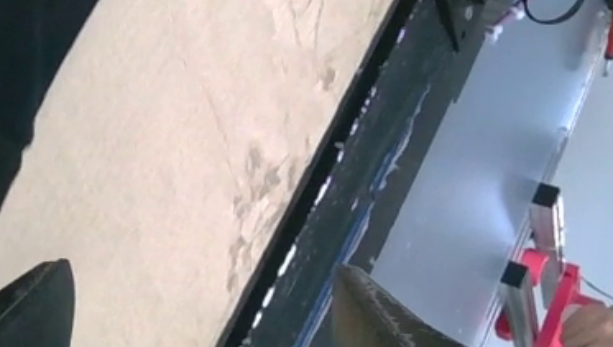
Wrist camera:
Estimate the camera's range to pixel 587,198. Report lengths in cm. The depth is 216.6 centimeters.
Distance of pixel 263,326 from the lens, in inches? Pixel 263,326 sits about 15.5 inches away.
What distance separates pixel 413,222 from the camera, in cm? 54.6 centimeters.
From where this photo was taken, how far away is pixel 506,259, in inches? Maybe 34.7 inches.
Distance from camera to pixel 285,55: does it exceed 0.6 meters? No
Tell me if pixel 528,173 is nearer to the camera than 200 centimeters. Yes
